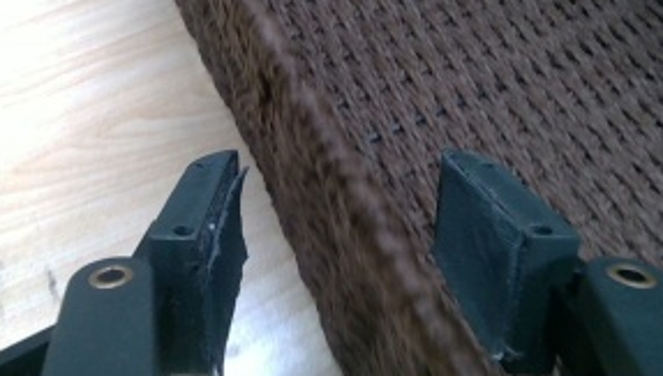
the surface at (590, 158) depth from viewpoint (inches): 9.1
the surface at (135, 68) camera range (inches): 10.2
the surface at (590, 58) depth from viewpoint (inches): 10.3
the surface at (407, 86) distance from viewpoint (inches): 9.8
